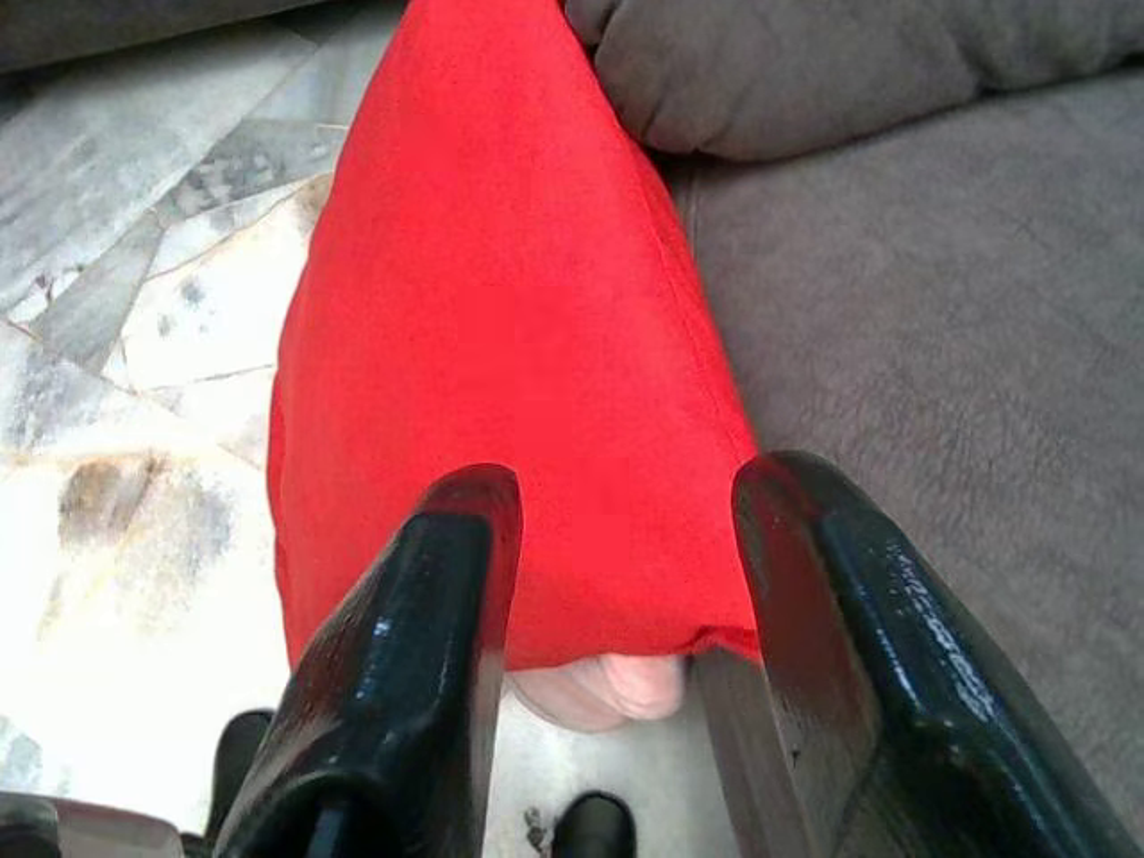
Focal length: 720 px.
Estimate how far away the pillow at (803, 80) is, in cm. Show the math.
Real span ≈ 19.2 cm
Edge pixels: (601, 80), (1062, 80)
Span in the image = 1062 − 601 = 461 px
Distance from the camera = focal length × real span / span in the image = 720 × 19.2 / 461 = 30.0 cm
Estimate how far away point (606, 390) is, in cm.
25.4
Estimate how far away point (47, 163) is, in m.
0.937
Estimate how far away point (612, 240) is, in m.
0.267
